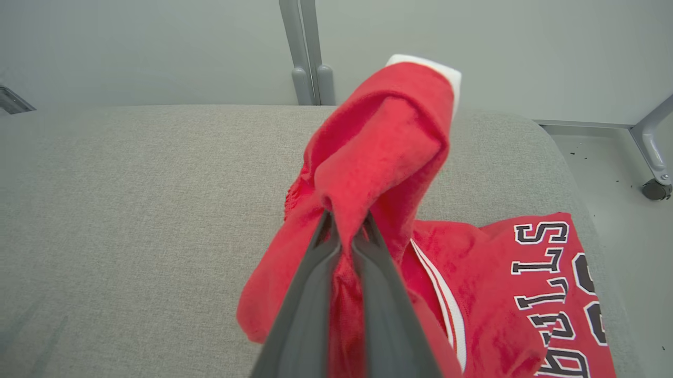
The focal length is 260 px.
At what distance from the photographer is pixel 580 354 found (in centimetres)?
21.7

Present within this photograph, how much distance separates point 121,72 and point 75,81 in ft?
0.590

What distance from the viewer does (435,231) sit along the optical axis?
271 millimetres

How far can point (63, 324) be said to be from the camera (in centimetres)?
25.9

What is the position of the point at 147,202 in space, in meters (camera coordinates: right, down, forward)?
(-0.241, 0.019, 0.325)

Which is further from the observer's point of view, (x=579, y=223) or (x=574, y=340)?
(x=579, y=223)

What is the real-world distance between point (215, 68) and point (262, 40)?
166mm

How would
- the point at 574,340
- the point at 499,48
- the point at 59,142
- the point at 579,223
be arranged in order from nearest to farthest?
the point at 574,340
the point at 579,223
the point at 59,142
the point at 499,48

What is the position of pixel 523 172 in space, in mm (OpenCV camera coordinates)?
(251, -19, 340)

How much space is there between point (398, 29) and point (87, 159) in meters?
0.632

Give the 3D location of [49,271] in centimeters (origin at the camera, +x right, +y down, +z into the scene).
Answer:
(-33.9, 10.0, 28.7)

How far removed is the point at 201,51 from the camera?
63.8 cm

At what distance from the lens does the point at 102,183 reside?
0.345 meters

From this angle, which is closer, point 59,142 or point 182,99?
point 59,142

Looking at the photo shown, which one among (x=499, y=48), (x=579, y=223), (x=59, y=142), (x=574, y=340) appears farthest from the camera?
(x=499, y=48)

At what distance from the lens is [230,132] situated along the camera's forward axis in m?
0.392

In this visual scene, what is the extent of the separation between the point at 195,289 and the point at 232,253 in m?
0.050

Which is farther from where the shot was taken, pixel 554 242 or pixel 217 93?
pixel 217 93

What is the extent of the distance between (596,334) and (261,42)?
74.8 centimetres

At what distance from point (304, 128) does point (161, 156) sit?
209 millimetres

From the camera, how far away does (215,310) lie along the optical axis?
0.260 meters

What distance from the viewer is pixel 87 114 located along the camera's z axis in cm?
44.3

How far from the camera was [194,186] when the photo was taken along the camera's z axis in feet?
1.094
